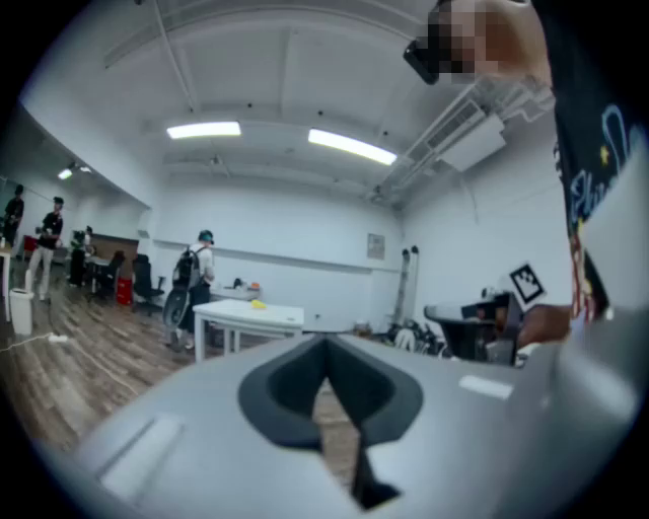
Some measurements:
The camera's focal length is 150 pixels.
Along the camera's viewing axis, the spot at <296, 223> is 9.7 feet out.
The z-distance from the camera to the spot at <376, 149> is 5.7 feet.
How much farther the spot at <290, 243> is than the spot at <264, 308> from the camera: 5.2 feet.
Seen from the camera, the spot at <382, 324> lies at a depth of 10.3 feet.
